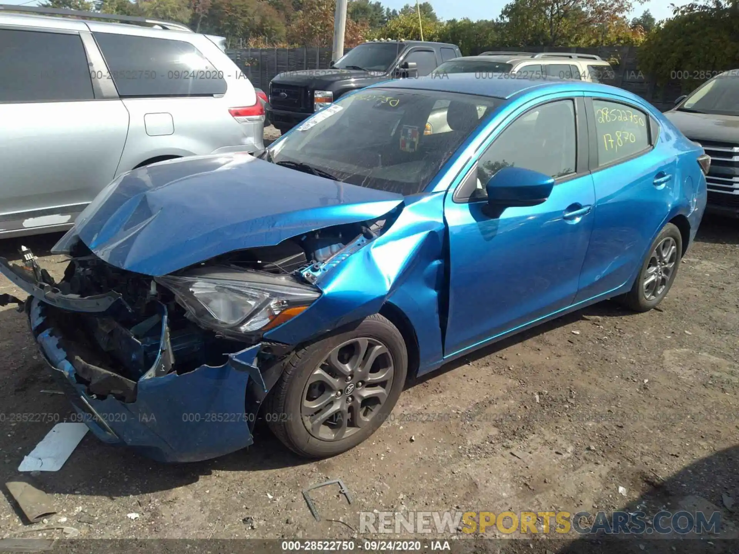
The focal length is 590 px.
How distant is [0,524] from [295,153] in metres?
2.49

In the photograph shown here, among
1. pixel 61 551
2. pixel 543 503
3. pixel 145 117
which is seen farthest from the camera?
pixel 145 117

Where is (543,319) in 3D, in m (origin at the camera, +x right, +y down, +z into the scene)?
(1.12, 0.27, 3.83)

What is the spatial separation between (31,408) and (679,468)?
3.42 metres

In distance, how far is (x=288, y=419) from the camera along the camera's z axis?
263 centimetres

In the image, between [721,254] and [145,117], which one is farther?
[721,254]

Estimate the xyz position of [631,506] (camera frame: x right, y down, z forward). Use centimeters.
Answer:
(123, 108, 278)

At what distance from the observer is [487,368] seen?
3.87 m

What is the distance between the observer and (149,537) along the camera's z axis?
2.42m

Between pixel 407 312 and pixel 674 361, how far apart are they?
7.66ft

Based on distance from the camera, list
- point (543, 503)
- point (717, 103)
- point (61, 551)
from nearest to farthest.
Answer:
point (61, 551)
point (543, 503)
point (717, 103)

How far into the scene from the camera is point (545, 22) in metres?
20.7

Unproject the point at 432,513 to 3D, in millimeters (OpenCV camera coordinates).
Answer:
(283, 1059, 2648)

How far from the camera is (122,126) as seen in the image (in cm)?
511

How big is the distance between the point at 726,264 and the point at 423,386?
14.6 feet

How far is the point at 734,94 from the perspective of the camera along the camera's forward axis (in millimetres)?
8109

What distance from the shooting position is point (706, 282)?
5.71m

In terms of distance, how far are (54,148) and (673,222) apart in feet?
16.4

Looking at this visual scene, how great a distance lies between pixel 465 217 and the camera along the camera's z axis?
10.1ft

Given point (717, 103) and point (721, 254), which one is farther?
point (717, 103)

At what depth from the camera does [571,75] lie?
32.7 ft

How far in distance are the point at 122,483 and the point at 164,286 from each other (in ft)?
3.14

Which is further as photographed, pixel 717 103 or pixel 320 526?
pixel 717 103
